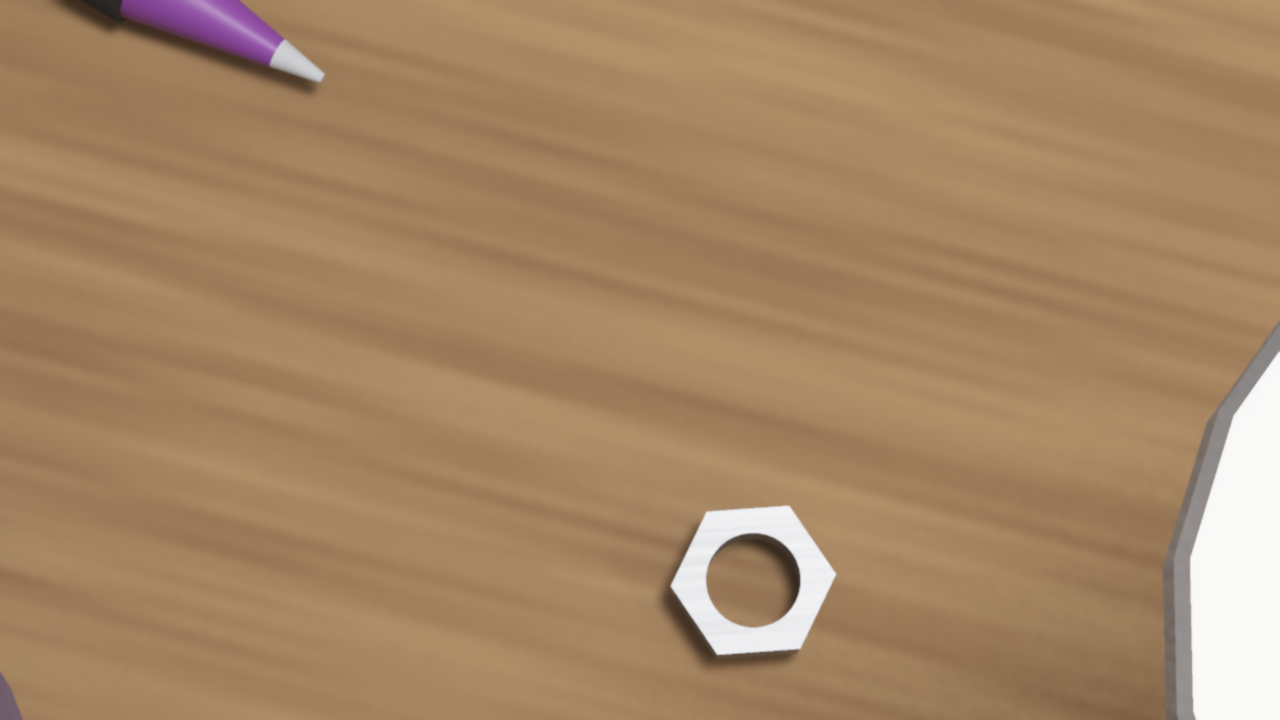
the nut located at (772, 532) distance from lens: 58.7 cm.
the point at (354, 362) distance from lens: 60.1 cm.
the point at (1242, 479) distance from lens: 28.7 cm.
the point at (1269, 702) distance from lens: 28.5 cm.
